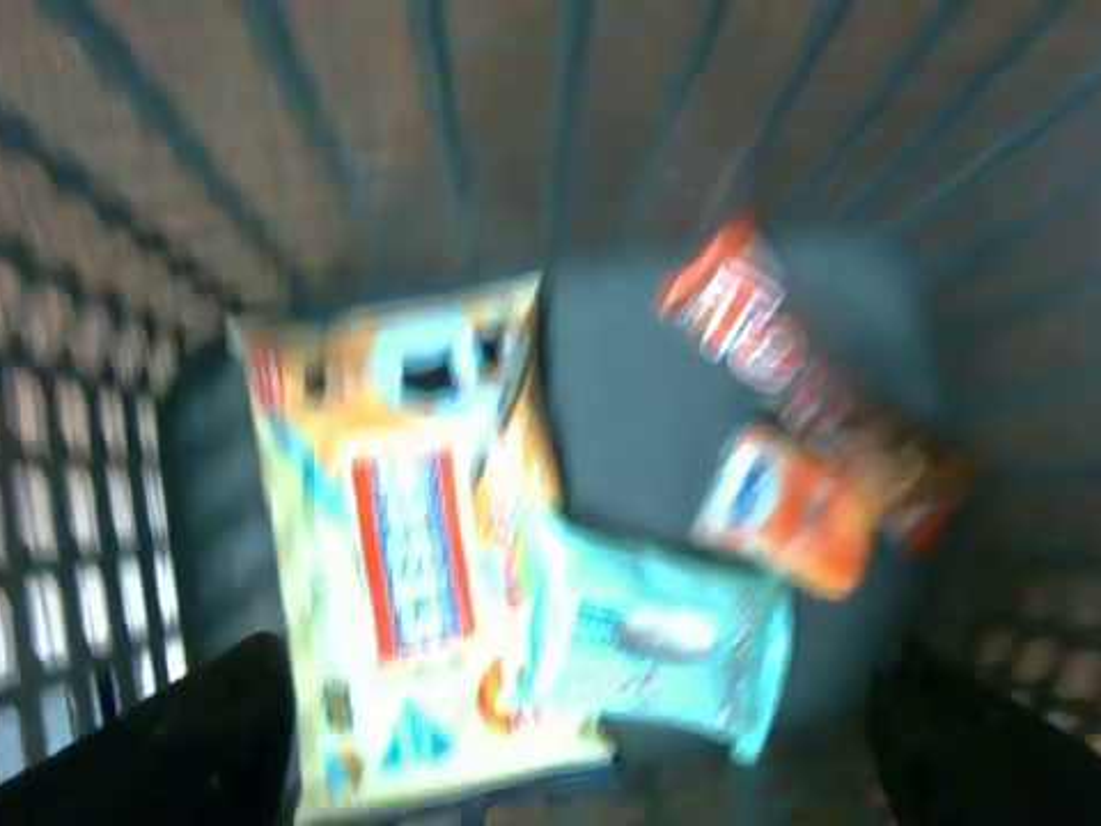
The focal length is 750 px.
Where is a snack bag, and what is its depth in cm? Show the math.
Position in the image: (666, 629)
Opposite edges: (534, 605), (783, 677)
Size in pixels = sqrt((783 - 534)**2 + (677 - 605)**2) = 259 px
True size ~ 11.8 cm
Depth = focal length * true size / size in pixels = 750 * 11.8 / 259 = 34.2 cm
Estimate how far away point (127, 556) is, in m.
0.28
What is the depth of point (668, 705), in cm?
32.0
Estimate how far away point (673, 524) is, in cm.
34.8
